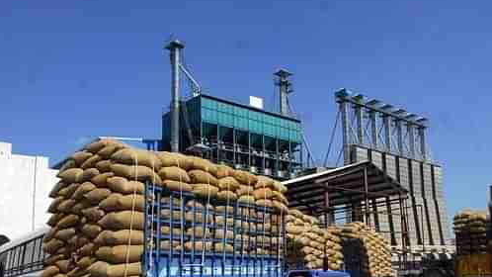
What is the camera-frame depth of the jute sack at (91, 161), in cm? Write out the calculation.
Edges: (83, 168), (99, 156)
Real span across the line of sight ~ 32.3 cm
Span in pixels = sqrt((99 - 83)**2 + (168 - 156)**2) = 20 px
Focal length ~ 560 px
Depth = focal length * real span / span in pixels = 560 * 32.3 / 20 = 904.4 cm
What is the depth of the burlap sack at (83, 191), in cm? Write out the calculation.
Edges: (73, 198), (92, 183)
Real span across the line of sight ~ 36.9 cm
Span in pixels = sqrt((92 - 73)**2 + (198 - 183)**2) = 24 px
Depth = focal length * real span / span in pixels = 560 * 36.9 / 24 = 861.0 cm
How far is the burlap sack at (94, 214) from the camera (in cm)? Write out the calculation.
Edges: (82, 214), (105, 214)
Real span across the line of sight ~ 33.6 cm
Span in pixels = 105 - 82 = 23 px
Depth = focal length * real span / span in pixels = 560 * 33.6 / 23 = 818.1 cm
